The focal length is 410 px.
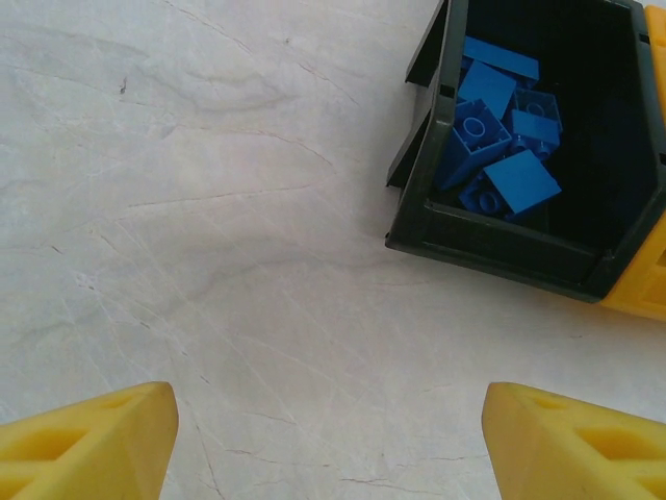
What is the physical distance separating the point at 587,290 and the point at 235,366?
0.182 meters

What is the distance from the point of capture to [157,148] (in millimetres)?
234

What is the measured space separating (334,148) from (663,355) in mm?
236

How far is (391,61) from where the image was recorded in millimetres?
298

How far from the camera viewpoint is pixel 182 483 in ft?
0.568

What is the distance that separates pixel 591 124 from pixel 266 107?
0.663 ft

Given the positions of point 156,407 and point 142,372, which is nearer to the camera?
point 156,407

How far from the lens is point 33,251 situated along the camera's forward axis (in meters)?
0.199

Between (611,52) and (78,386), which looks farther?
(611,52)

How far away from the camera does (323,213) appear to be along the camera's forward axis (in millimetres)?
238

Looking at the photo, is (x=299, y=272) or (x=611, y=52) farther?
(x=611, y=52)

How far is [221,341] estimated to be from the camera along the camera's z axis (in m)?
0.199

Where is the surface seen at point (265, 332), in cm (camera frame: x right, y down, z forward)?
(-3.1, 4.1, 20.5)

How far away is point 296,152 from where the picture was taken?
9.88 inches

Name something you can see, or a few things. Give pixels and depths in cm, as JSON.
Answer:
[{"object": "black bin", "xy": [520, 250], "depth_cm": 20.4}]

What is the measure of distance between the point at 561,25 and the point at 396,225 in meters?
0.178

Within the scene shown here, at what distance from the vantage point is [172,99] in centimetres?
24.9

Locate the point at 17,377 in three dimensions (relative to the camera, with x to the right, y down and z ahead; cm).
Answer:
(-13.5, 5.5, 17.7)
